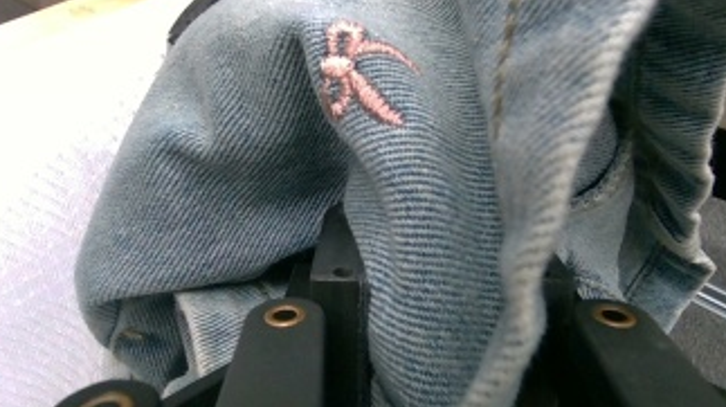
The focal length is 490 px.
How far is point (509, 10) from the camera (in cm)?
7.2
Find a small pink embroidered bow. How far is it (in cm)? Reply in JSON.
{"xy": [349, 46], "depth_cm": 8.0}
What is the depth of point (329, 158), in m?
0.092
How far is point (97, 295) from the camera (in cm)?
9.6
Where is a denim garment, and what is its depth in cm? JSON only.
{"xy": [396, 82], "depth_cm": 7.9}
